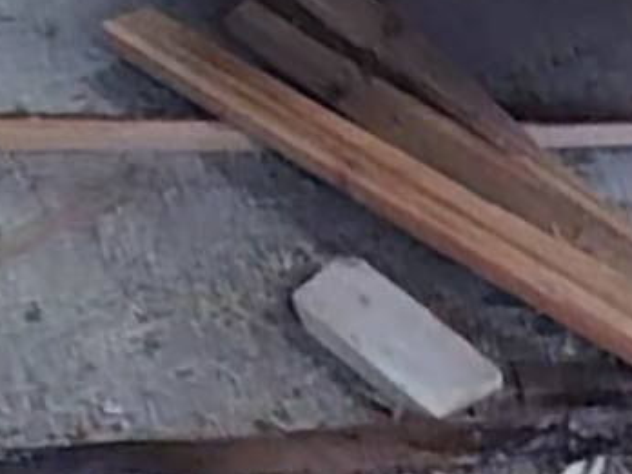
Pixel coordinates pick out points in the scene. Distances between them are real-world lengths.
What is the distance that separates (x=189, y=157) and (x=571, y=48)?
300 millimetres

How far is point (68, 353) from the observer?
700 millimetres

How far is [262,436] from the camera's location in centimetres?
65.8

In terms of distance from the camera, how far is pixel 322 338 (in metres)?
0.71

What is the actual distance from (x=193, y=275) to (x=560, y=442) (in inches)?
9.19

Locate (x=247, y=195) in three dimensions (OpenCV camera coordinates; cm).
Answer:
(-4.1, -2.5, 81.1)

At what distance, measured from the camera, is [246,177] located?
2.688 feet

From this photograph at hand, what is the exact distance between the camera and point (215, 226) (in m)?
0.79

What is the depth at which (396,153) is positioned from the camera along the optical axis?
780mm

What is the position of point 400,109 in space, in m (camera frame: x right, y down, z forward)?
(0.053, -0.078, 0.815)

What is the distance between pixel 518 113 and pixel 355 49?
119 mm

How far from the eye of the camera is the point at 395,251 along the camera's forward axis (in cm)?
76.4

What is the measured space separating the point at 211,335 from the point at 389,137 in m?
0.17

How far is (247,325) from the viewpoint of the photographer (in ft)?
2.40

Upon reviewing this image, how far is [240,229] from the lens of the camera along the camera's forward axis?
78.8 centimetres

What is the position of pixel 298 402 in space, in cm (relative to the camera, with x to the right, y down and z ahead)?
(-0.9, 8.8, 69.2)

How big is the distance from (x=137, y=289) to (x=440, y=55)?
28.3cm
